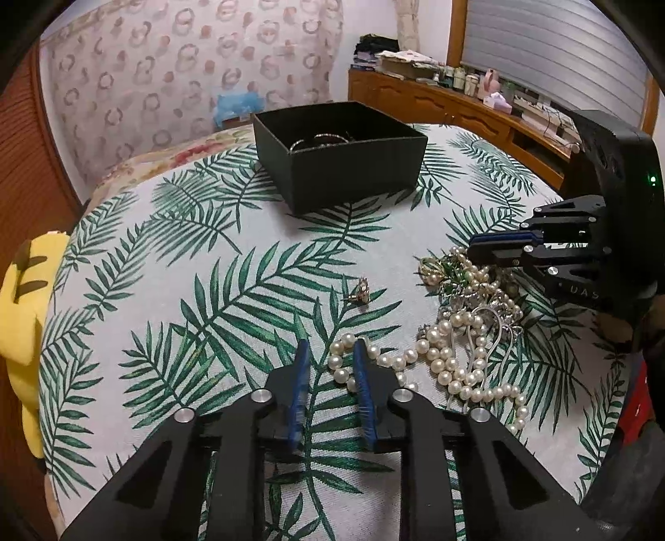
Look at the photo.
1. From this vantage point, how far off is the black box at (341, 154)?
About 6.6 inches
2. Depth of the single small ornament at (360, 291) from the viewer?
About 5.8 inches
3. Given pixel (259, 191) and pixel (239, 249), return the one farther from the camera.
Pixel (259, 191)
4. Say the depth of pixel (438, 284).
About 6.3 inches
5. What depth would a depth sensor at the camera report for pixel (240, 122)?
About 57.7 inches
6. Which one is deeper in the image, pixel (153, 98) or pixel (400, 143)?
Pixel (153, 98)
